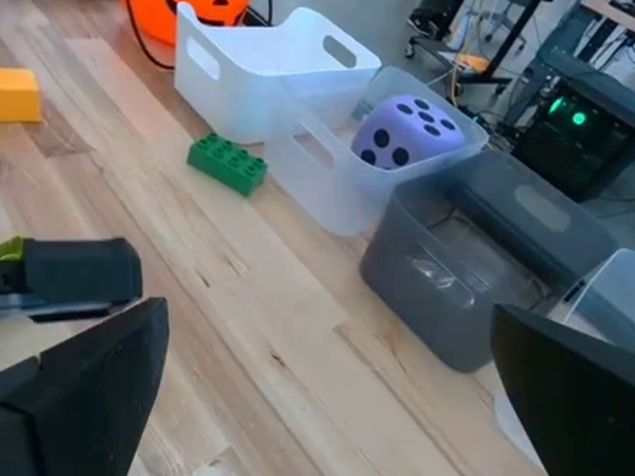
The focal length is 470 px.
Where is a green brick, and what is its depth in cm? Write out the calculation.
Position in the image: (218, 157)
Edge pixels: (194, 144), (261, 182)
Size in the image = sqrt((261 - 194)**2 + (182 - 144)**2) = 77 px
True size ~ 6.7 cm
Distance = focal length * true size / size in the image = 470 * 6.7 / 77 = 40.9 cm
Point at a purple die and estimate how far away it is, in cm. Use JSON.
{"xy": [407, 131], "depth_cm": 41.9}
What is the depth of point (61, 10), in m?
0.535
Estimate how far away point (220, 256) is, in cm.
35.3
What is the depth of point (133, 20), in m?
0.494
